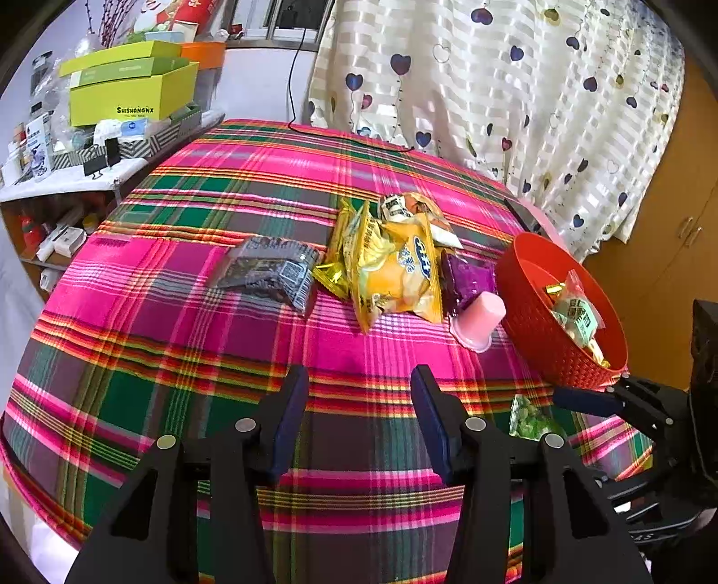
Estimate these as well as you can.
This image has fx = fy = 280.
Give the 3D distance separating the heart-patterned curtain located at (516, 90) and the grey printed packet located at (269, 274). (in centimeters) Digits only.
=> 83.6
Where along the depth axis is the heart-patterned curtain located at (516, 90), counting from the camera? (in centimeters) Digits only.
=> 50.6
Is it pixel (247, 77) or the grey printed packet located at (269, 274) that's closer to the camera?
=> grey printed packet located at (269, 274)
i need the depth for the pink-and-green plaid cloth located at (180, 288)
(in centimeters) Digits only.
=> 18.8
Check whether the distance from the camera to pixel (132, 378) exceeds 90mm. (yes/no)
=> yes
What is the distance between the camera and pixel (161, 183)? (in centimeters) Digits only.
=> 27.1
